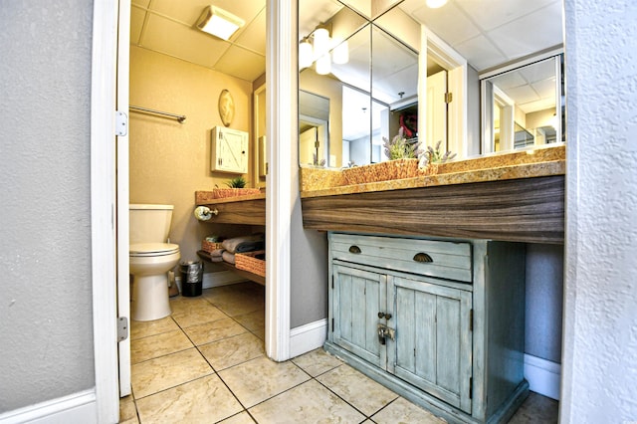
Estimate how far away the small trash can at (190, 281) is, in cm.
243.2
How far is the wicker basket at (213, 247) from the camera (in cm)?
242.2
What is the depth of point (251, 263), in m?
1.80
